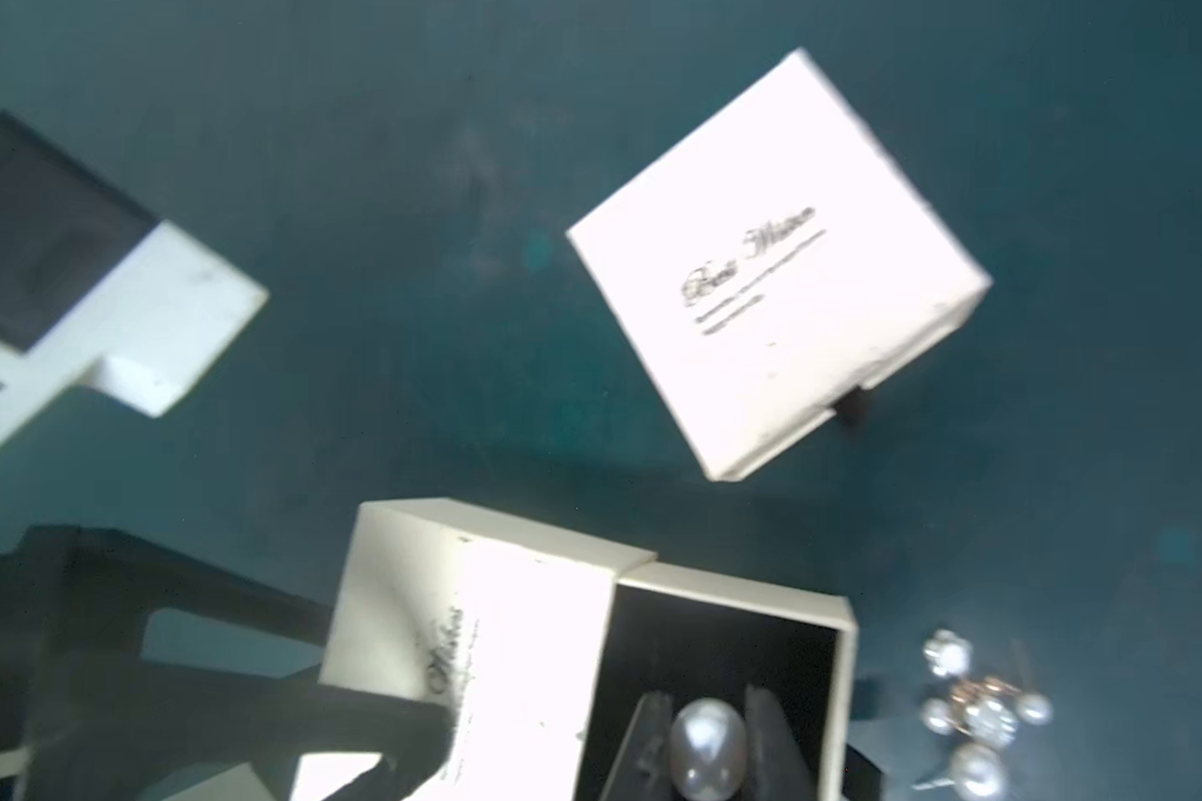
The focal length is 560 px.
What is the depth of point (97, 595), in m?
0.119
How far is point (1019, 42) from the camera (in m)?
0.177
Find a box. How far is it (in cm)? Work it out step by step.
Location: (778, 269)
Opposite edges: (647, 370), (898, 171)
Apparent size = √((898 - 647)² + (370 - 171)²) = 320 px
Real size ≈ 7.9 cm
Distance from the camera = focal length × real size / apparent size = 560 × 7.9 / 320 = 13.8 cm
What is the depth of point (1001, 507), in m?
0.162
